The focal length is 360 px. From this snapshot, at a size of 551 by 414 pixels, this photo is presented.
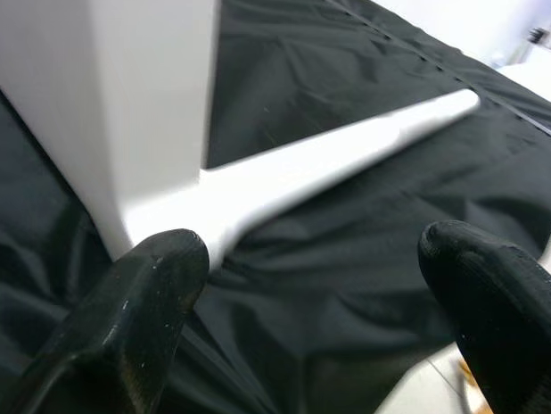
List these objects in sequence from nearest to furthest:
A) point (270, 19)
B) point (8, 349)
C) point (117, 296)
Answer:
point (117, 296), point (8, 349), point (270, 19)

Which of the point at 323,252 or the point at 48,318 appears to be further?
the point at 323,252

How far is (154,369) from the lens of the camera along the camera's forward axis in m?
0.07

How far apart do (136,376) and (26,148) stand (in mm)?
216

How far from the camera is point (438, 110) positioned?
0.37 m

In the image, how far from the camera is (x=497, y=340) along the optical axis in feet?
0.22

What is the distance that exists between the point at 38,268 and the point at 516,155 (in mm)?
406

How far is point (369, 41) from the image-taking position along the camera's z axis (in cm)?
52.3

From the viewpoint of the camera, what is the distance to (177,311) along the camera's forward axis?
81mm

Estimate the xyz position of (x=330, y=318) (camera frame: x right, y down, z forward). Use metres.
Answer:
(0.028, 0.058, 0.187)

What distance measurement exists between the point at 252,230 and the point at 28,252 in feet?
0.36

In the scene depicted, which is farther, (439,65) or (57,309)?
(439,65)

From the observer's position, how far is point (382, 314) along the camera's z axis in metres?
0.20

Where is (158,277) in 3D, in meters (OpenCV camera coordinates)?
(-0.023, 0.014, 0.072)

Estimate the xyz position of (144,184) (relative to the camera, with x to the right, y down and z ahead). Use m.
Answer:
(-0.053, -0.009, 0.149)

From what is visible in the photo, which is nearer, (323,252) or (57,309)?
(57,309)

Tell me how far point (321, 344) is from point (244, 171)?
10.2 centimetres

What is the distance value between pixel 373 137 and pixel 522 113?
0.30 meters

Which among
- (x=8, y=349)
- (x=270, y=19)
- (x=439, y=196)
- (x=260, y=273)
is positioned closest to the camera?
(x=8, y=349)

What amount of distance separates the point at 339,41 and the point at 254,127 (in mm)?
278

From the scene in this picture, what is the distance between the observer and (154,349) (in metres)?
0.07

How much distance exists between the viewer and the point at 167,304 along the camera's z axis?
75 millimetres

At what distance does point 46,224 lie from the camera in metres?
0.19
